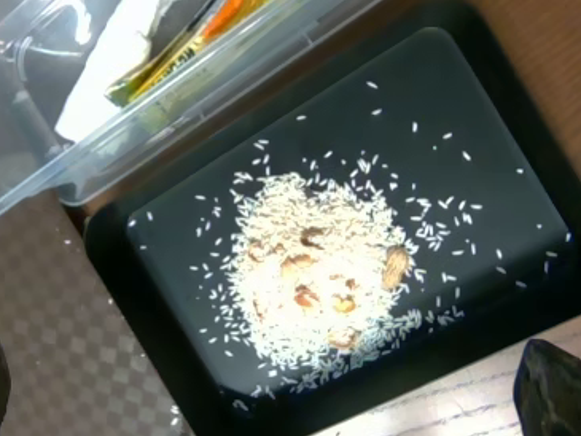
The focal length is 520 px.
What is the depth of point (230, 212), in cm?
34.6
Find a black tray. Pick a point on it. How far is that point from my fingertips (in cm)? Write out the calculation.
Where the fingertips would meet: pixel (253, 384), depth: about 9.5 cm
Black tray: pixel (427, 72), depth: about 30.6 cm
Ahead = object depth - fingertip depth = 30.6 - 9.5 = 21.1 cm
Right of the fingertips: about 10.3 cm
Down from the fingertips: about -10.8 cm
Total distance = sqrt(ahead^2 + right^2 + down^2) = sqrt(21.1^2 + 10.3^2 + (-10.8)^2) = 25.8 cm
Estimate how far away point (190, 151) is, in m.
0.35
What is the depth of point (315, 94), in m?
0.32
